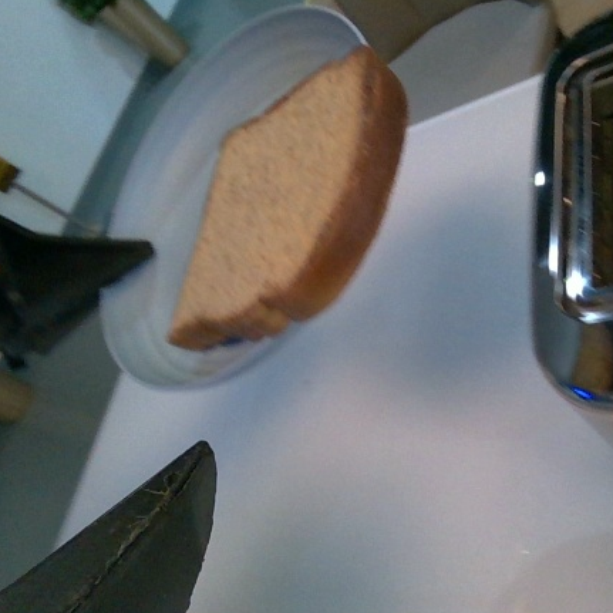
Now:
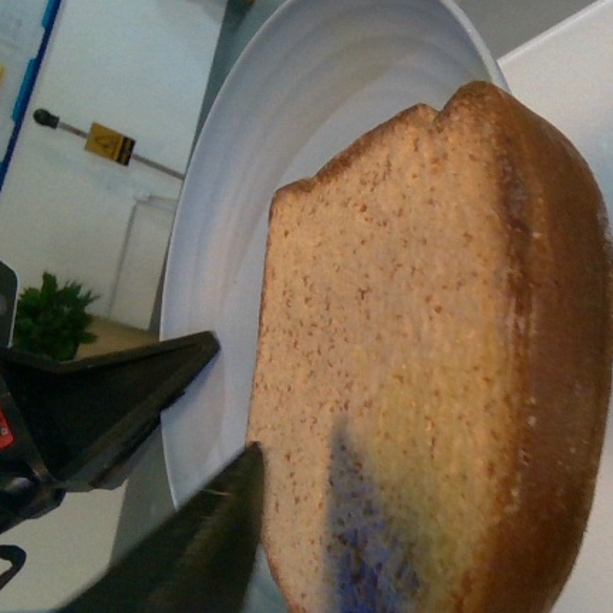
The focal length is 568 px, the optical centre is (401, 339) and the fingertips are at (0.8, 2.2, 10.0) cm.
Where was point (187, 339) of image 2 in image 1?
[130, 243]
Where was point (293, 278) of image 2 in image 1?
[238, 170]
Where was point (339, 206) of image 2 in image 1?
[278, 119]
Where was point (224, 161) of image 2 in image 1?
[171, 141]
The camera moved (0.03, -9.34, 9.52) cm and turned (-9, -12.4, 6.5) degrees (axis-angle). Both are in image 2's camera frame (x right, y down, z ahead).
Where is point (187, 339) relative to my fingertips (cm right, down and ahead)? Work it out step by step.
In image 1: (130, 243)
Lens distortion: small
With the camera's turn undone = (130, 243) rotated by (9, 12.4, -6.5) degrees = (249, 183)
Parallax in y = 183 - 339 = -156 px
Pixels from centre = 183 - 339 = -156 px
Depth = (focal length * move down - pixels from centre * move ahead) / parallax = (568 * (-9.34) - (-156) * 9.52) / (-156) = (-5305.12 - (-1485.12)) / (-156) = -3820 / (-156) = 24.5 cm
Right of the camera = (x - centre x) * depth / focal length = (187 - 401) * 24.5 / 568 = -9.2 cm
Down from the camera = (y - centre y) * depth / focal length = (339 - 339) * 24.5 / 568 = 0.0 cm
From the fingertips = (right, down, depth) - fingertips = (-9.2, 0.0, 24.5) - (0.8, 2.2, 10.0) = (-10.0, -2.2, 14.5) cm
Between the fingers? no
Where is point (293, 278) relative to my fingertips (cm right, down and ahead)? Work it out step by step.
In image 1: (238, 170)
Lens distortion: small
With the camera's turn undone = (238, 170) rotated by (9, 12.4, -6.5) degrees = (336, 90)
Parallax in y = 90 - 278 = -188 px
Pixels from centre = 90 - 339 = -249 px
Depth = (focal length * move down - pixels from centre * move ahead) / parallax = (568 * (-9.34) - (-249) * 9.52) / (-188) = (-5305.12 - (-2370.48)) / (-188) = -2934.64 / (-188) = 15.6 cm
Right of the camera = (x - centre x) * depth / focal length = (293 - 401) * 15.6 / 568 = -3.0 cm
Down from the camera = (y - centre y) * depth / focal length = (278 - 339) * 15.6 / 568 = -1.7 cm
From the fingertips = (right, down, depth) - fingertips = (-3.0, -1.7, 15.6) - (0.8, 2.2, 10.0) = (-3.8, -3.9, 5.6) cm
Between the fingers? no
